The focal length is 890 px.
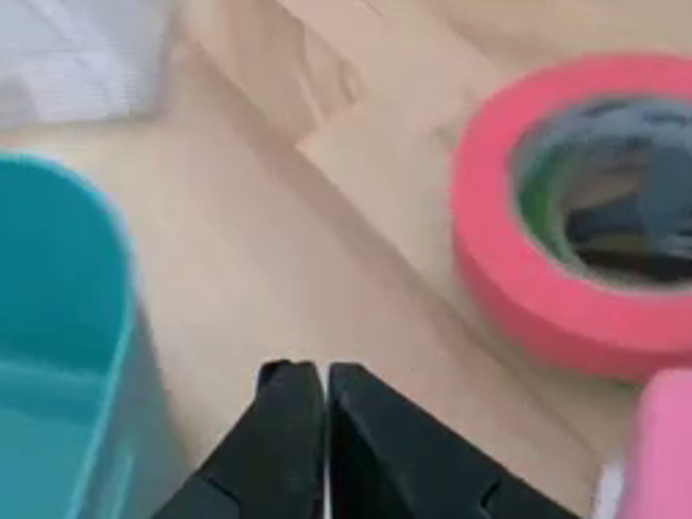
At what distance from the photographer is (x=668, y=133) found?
31.3cm

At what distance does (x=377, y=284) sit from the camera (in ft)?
1.140

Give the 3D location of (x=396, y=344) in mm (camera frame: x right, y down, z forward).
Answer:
(18, 31, 334)

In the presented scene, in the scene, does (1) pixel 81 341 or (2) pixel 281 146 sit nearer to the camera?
(1) pixel 81 341

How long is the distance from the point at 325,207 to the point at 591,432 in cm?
13.4

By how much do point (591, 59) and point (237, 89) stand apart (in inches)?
6.18

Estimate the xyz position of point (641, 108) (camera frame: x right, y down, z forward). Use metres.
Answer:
(0.100, -0.052, 0.318)

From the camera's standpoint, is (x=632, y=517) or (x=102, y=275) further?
(x=102, y=275)

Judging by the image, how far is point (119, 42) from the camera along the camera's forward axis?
373mm

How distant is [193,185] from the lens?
38.0cm

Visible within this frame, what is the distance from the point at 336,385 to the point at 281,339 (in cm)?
24.1

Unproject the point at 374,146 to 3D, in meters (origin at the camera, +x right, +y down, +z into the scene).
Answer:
(0.011, -0.048, 0.381)

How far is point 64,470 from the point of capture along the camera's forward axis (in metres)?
0.315

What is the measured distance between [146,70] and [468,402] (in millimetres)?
207

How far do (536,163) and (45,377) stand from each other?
7.78 inches

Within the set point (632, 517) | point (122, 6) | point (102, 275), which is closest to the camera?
point (632, 517)

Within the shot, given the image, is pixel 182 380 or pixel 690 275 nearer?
pixel 690 275

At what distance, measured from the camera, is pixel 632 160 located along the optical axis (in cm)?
30.9

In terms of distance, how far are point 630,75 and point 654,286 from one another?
0.081 metres

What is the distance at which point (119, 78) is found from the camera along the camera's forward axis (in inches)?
15.22

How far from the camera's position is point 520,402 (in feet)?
1.045

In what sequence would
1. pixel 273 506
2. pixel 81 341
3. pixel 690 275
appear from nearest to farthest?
pixel 273 506, pixel 690 275, pixel 81 341

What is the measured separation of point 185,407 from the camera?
0.328 metres
